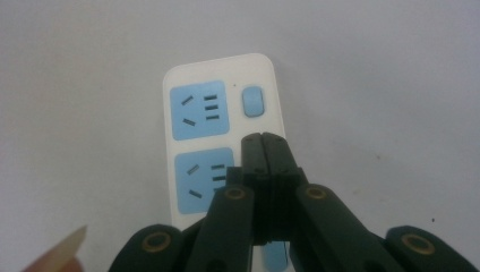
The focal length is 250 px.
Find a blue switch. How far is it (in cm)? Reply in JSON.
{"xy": [253, 101], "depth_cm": 14.3}
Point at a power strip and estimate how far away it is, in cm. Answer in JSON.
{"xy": [215, 108], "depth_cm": 14.5}
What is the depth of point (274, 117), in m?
0.141
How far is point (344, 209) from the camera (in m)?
0.063
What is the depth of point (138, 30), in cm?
19.5
